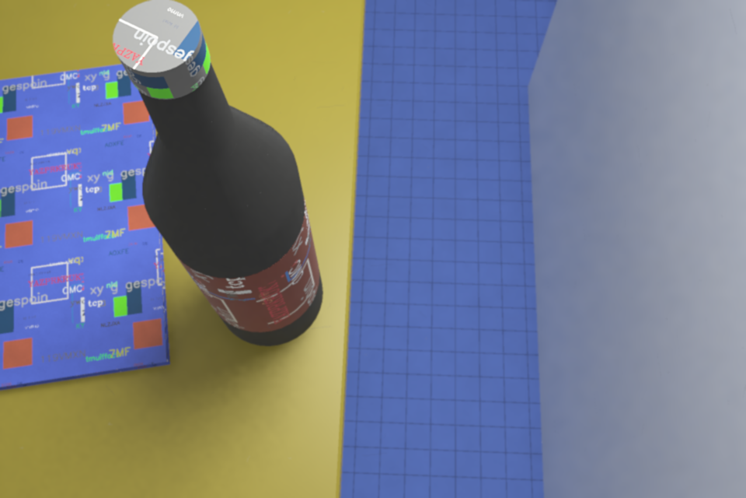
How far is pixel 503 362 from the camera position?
1.484 metres

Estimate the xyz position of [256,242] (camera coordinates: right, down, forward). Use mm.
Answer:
(-55, -3, 356)

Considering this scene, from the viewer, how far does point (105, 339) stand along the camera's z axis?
0.521m

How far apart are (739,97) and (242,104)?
1.425 ft

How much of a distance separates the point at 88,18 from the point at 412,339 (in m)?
0.999

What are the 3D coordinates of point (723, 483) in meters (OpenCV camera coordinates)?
(0.312, 0.209, 0.676)

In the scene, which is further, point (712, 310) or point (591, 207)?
point (591, 207)

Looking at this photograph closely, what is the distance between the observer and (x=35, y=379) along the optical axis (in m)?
0.512

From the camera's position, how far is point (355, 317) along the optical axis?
1516 millimetres

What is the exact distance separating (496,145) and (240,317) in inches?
50.06

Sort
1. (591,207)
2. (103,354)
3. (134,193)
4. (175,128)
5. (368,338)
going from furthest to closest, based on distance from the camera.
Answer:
(368,338)
(591,207)
(134,193)
(103,354)
(175,128)

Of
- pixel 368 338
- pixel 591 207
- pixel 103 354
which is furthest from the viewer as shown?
pixel 368 338

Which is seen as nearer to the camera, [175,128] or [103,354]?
[175,128]

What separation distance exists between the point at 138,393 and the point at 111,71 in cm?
25.6

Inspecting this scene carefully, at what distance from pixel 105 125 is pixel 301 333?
224 mm

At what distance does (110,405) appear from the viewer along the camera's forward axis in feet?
1.689

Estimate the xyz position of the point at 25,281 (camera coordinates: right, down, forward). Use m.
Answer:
(-0.246, 0.023, 0.536)

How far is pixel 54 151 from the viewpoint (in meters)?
0.573

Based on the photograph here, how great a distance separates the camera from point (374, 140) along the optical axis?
1.657 m

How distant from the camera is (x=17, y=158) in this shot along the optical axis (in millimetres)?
571

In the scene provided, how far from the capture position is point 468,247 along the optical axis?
1.569 metres

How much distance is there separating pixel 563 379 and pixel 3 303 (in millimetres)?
962

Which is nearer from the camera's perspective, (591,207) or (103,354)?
(103,354)
